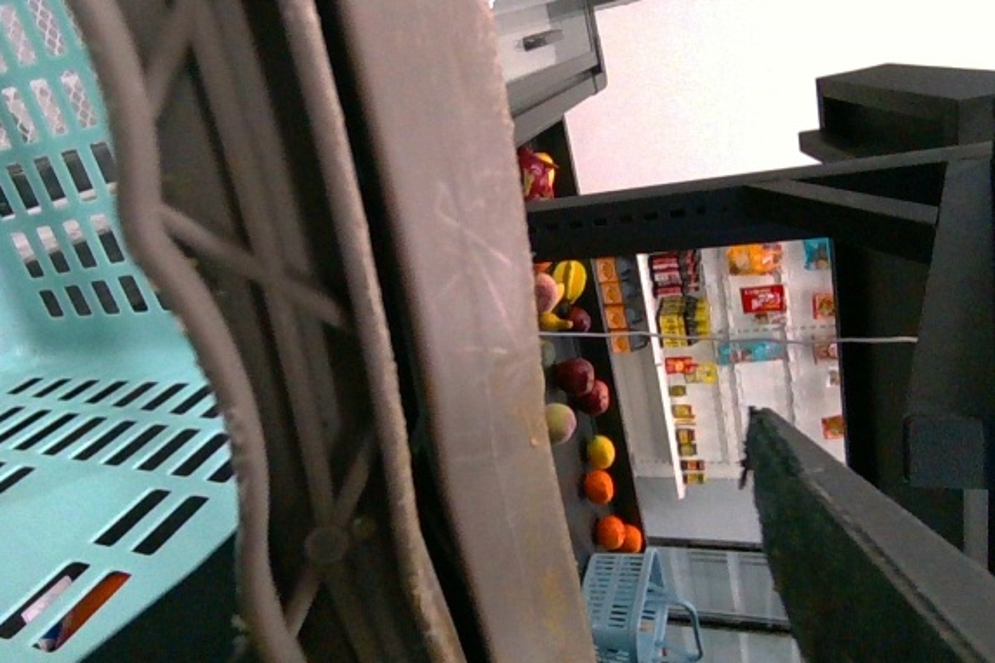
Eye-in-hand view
Query: How far ahead of your fingertips is the turquoise basket seen at x=59, y=294, counting only the way the gripper faces?
Result: About 18.2 centimetres along the axis.
Query: hmm, the turquoise basket seen at x=59, y=294... left of my hand or right?
Result: Left, no doubt.
